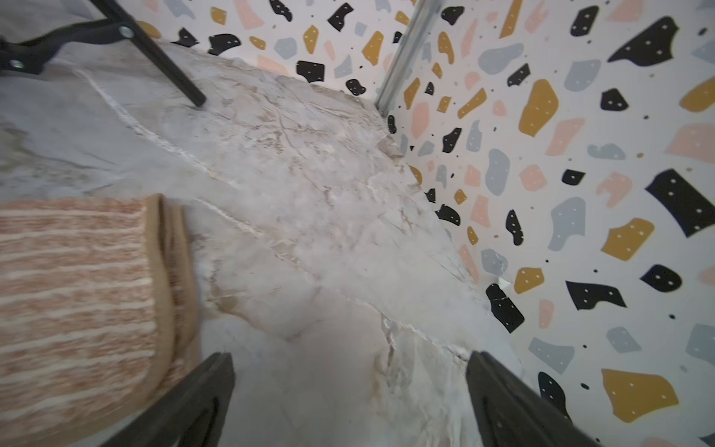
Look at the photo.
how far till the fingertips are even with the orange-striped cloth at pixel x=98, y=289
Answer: About 0.048 m along the axis.
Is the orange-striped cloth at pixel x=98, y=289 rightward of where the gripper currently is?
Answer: No.
